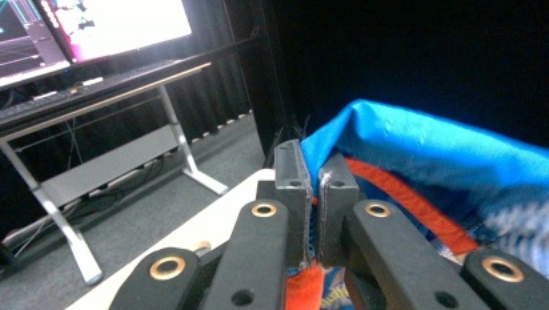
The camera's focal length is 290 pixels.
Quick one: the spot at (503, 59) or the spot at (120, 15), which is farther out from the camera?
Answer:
The spot at (120, 15)
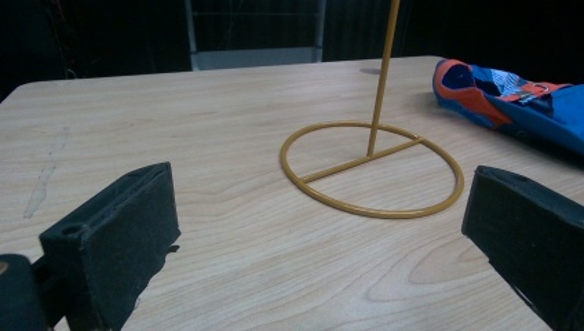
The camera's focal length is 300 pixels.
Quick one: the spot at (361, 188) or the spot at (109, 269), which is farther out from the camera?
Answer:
The spot at (361, 188)
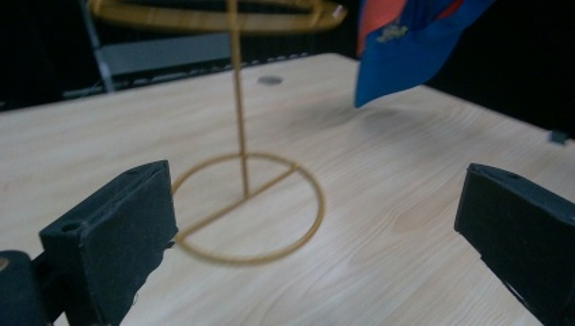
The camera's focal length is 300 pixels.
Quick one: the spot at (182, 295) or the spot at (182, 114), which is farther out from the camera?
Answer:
The spot at (182, 114)
